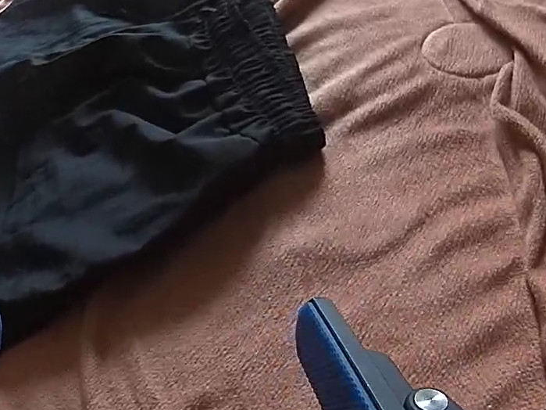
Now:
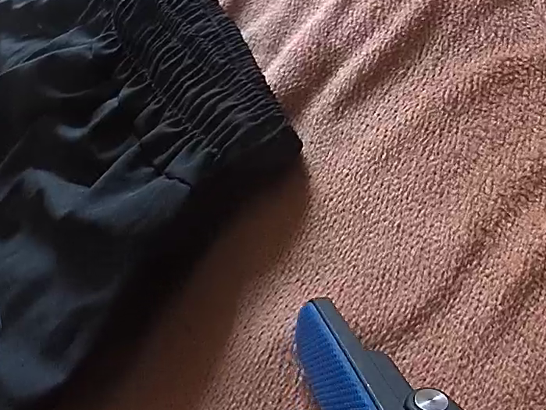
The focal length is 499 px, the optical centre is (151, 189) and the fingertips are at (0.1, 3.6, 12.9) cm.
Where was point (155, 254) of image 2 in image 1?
[228, 177]
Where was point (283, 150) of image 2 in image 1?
[314, 143]
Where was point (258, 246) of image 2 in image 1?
[283, 196]
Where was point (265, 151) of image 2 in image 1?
[305, 139]
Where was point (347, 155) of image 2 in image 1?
[351, 157]
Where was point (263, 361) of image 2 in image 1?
[281, 260]
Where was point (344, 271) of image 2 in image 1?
[339, 219]
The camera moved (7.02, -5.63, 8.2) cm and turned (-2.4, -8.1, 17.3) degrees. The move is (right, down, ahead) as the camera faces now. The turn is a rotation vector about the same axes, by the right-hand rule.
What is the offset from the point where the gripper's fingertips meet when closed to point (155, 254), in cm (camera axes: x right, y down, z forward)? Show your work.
In image 1: (228, 177)
Lens distortion: small
Without the rotation = (228, 177) rotated by (2.4, 8.1, -17.3) degrees = (291, 122)
Shift in x = 291 - 155 = 136 px
Pixels from centre = 291 - 151 = 140 px
Depth = (focal length * move right - pixels from centre * move ahead) / shift = (499 * 7.02 - 140 * 8.2) / 136 = (3502.98 - 1148) / 136 = 2354.98 / 136 = 17.3 cm
Right of the camera = (x - centre x) * depth / focal length = (155 - 151) * 17.3 / 499 = 0.1 cm
Down from the camera = (y - centre y) * depth / focal length = (254 - 189) * 17.3 / 499 = 2.3 cm
From the fingertips = (right, down, depth) - fingertips = (0.1, 2.3, 17.3) - (0.1, 3.6, 12.9) = (0.0, -1.3, 4.4) cm
Would closing now pinch that exact spot? no
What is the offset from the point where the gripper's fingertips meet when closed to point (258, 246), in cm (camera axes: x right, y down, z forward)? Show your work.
In image 1: (283, 196)
Lens distortion: small
Without the rotation = (283, 196) rotated by (2.4, 8.1, -17.3) degrees = (354, 123)
Shift in y = 123 - 246 = -123 px
Pixels from centre = 123 - 189 = -66 px
Depth = (focal length * move down - pixels from centre * move ahead) / shift = (499 * (-5.63) - (-66) * 8.2) / (-123) = (-2809.37 - (-541.2)) / (-123) = -2268.17 / (-123) = 18.4 cm
Right of the camera = (x - centre x) * depth / focal length = (258 - 151) * 18.4 / 499 = 3.9 cm
Down from the camera = (y - centre y) * depth / focal length = (246 - 189) * 18.4 / 499 = 2.1 cm
From the fingertips = (right, down, depth) - fingertips = (3.9, 2.1, 18.4) - (0.1, 3.6, 12.9) = (3.8, -1.5, 5.5) cm
Would closing now pinch that exact spot? no
